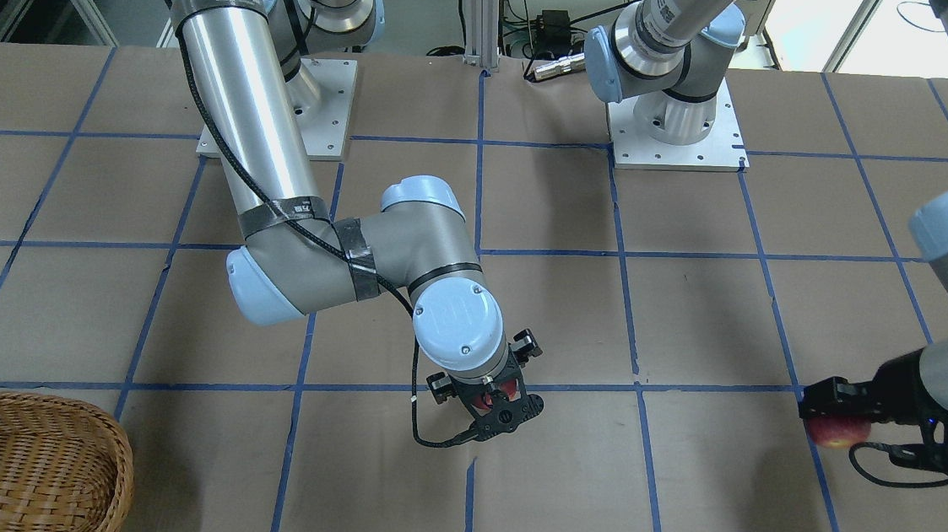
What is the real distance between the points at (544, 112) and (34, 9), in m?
2.55
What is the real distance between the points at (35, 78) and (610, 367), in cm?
120.2
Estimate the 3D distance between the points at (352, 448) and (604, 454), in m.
0.35
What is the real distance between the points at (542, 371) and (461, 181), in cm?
38.3
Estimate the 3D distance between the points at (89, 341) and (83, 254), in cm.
16.3
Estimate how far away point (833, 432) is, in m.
0.70
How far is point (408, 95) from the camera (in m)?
1.15
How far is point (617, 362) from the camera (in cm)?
88.2
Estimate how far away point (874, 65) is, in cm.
252.4
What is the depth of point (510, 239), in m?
0.99
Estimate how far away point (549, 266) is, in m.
0.96
